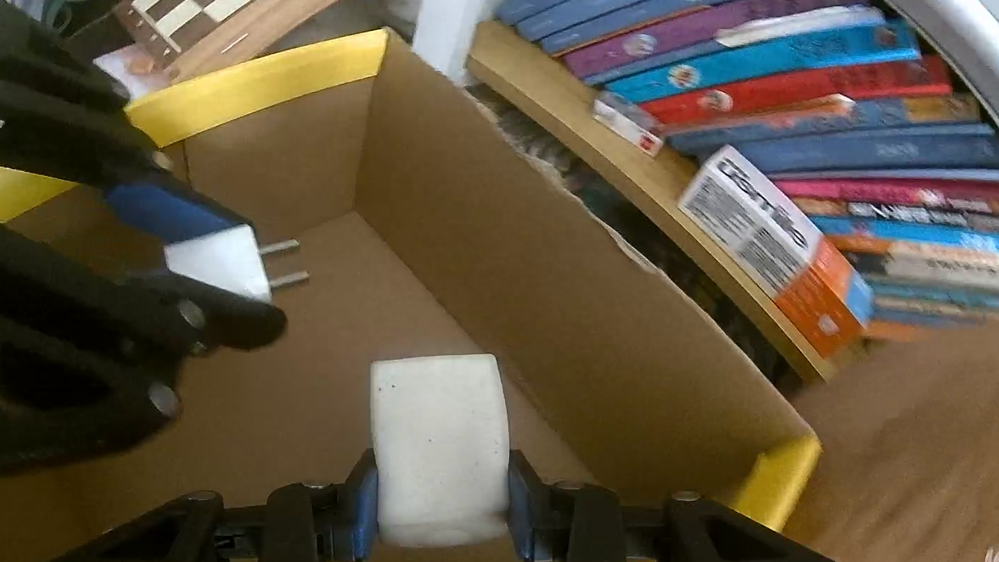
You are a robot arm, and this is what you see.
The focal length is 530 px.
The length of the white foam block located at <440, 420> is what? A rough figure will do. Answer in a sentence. The maximum extent of the white foam block located at <440, 420> is roughly 5 cm.
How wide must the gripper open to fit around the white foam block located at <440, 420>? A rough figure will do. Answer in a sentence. In reality, the white foam block located at <440, 420> is 3 cm wide.
